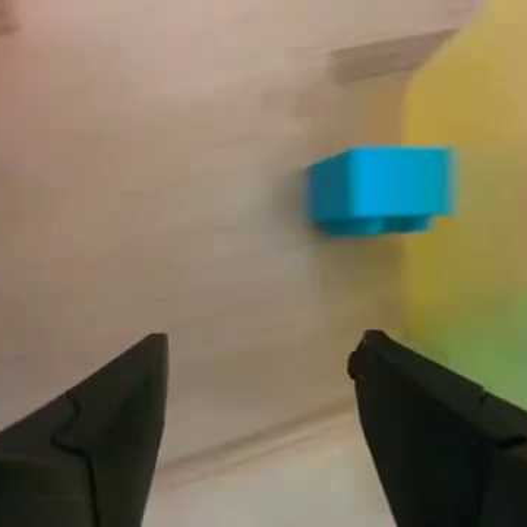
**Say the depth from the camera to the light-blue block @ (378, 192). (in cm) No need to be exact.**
Somewhere near 13 centimetres.

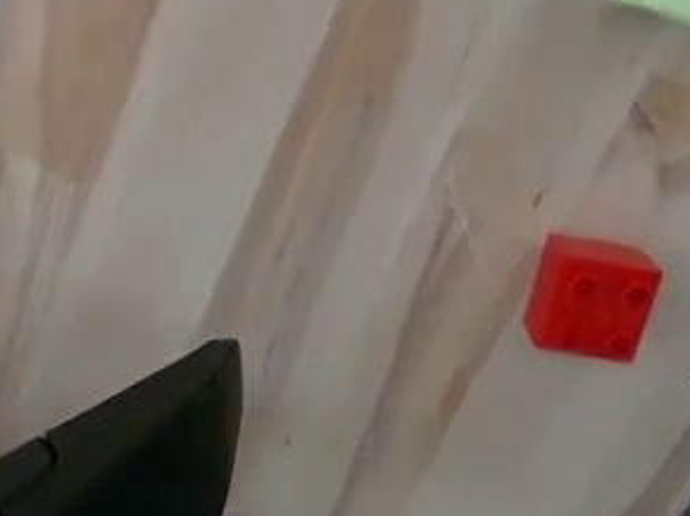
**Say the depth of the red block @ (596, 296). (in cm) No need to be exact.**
Somewhere near 22 centimetres.

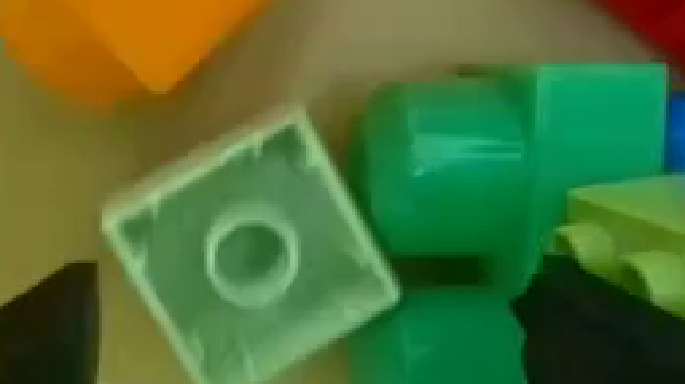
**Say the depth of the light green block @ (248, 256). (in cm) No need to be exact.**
Somewhere near 12 centimetres.

